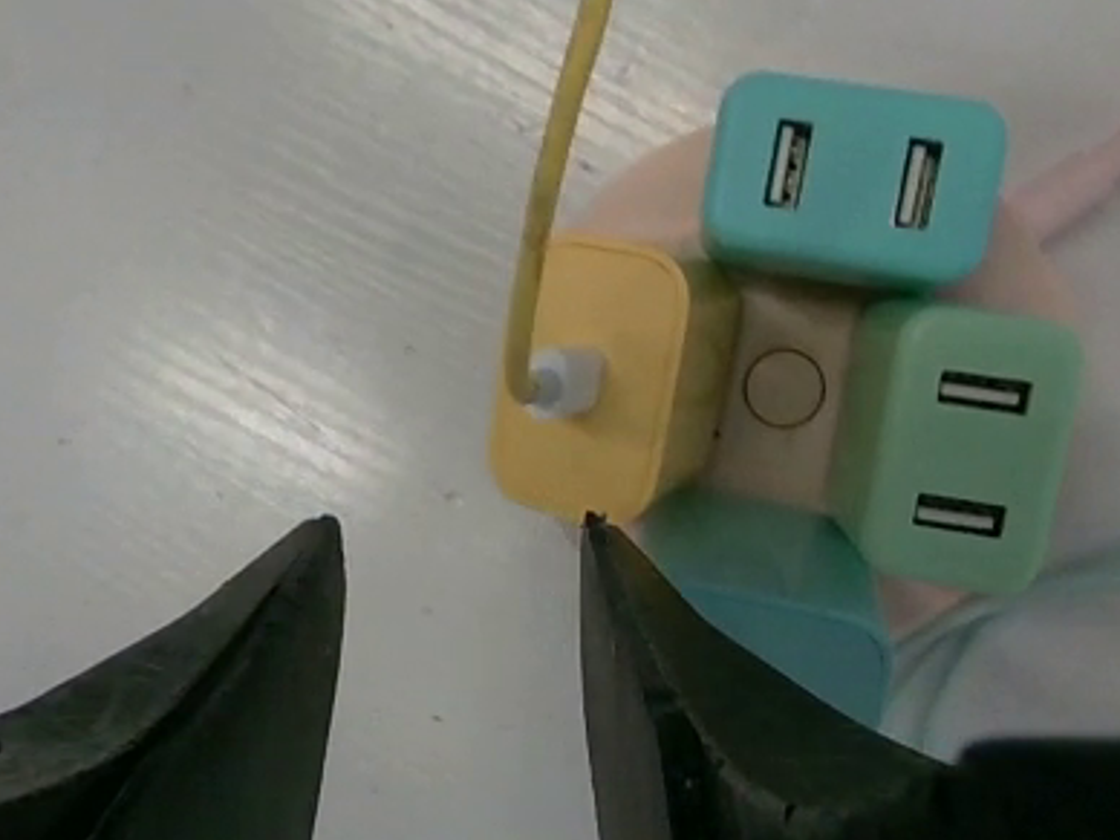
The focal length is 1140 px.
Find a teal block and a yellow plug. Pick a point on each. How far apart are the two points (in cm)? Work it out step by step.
Teal block: pixel (835, 212), depth ~ 16.0 cm
Yellow plug: pixel (656, 313), depth ~ 16.6 cm
Offset across the image ~ 2.8 cm
Depth offset = 16.6 - 16.0 = 0.6 cm
Distance = sqrt(offset across the image**2 + depth offset**2) = sqrt(2.8**2 + 0.6**2) = 2.9 cm
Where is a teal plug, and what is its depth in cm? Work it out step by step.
Pixel: (951, 448)
Edges: (927, 579), (976, 310)
Size in pixels = sqrt((976 - 927)**2 + (579 - 310)**2) = 273 px
True size ~ 3.9 cm
Distance = focal length * true size / size in pixels = 1140 * 3.9 / 273 = 16.3 cm
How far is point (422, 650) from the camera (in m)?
0.261
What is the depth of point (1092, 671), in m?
0.232
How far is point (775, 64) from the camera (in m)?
0.230
